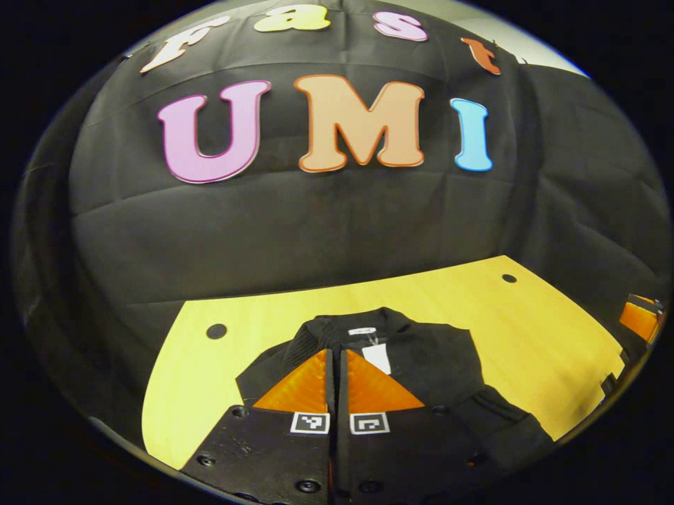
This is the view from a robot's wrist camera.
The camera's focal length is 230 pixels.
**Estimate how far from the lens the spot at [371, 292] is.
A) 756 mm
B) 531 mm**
B

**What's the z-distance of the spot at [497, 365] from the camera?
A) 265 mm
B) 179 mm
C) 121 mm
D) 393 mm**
A

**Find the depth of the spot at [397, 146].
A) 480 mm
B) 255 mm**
A

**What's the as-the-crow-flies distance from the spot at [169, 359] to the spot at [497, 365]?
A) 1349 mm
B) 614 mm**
B

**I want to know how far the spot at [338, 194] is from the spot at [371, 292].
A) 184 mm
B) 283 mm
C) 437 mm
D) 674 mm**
B

